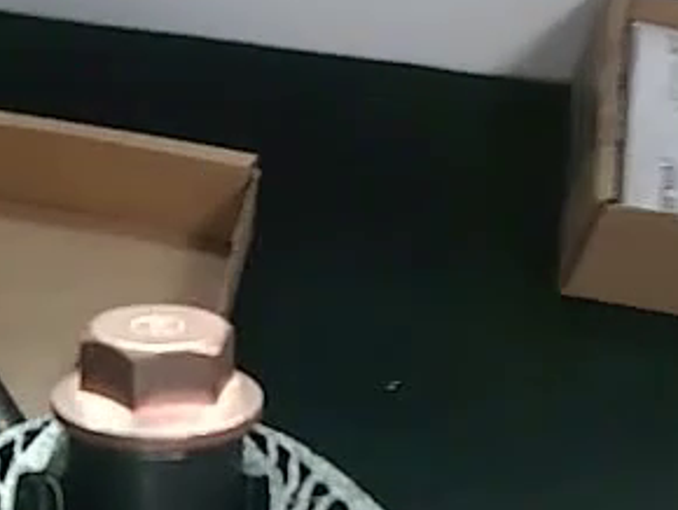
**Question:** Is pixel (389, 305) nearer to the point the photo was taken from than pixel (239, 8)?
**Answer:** yes

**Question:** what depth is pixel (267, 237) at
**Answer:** 15.8 inches

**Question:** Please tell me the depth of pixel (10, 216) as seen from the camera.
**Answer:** 15.5 inches

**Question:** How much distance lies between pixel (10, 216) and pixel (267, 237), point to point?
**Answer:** 3.9 inches

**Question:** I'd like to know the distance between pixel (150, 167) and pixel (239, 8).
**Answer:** 4.9 inches

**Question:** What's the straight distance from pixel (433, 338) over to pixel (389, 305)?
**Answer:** 0.8 inches

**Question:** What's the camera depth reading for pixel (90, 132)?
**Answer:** 14.8 inches

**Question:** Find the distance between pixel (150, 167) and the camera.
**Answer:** 14.8 inches

